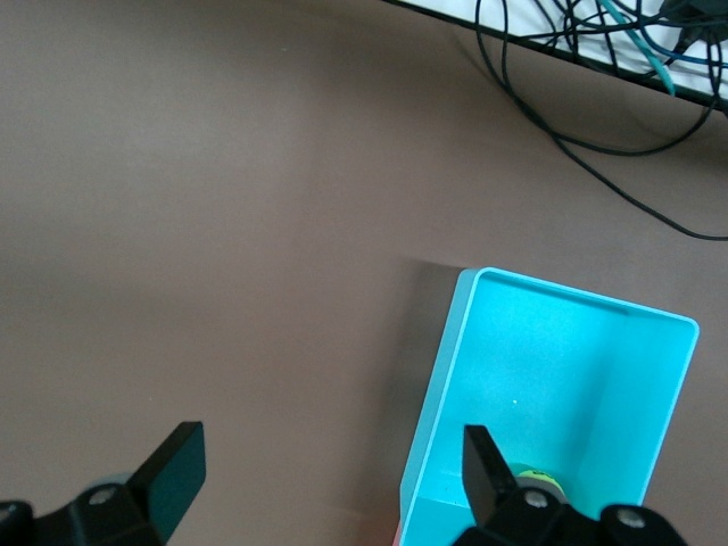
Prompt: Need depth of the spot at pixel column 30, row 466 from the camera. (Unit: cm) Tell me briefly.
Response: The depth is 54.4 cm.

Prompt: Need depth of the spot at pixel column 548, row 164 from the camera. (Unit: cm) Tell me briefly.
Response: I'd estimate 52.6 cm.

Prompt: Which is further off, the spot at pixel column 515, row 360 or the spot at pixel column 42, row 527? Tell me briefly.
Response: The spot at pixel column 515, row 360 lies farther out.

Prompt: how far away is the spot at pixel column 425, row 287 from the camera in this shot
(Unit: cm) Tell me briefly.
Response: The spot at pixel column 425, row 287 sits about 53.7 cm away.

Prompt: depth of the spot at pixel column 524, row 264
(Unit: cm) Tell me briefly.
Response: The camera is 53.8 cm from the spot at pixel column 524, row 264.

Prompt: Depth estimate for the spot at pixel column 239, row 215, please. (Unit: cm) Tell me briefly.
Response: It's 52.1 cm away.

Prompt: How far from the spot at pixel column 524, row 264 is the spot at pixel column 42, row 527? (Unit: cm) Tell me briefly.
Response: 51.7 cm

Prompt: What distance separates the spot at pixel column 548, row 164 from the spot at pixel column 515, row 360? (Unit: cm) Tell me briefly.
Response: About 24.3 cm.

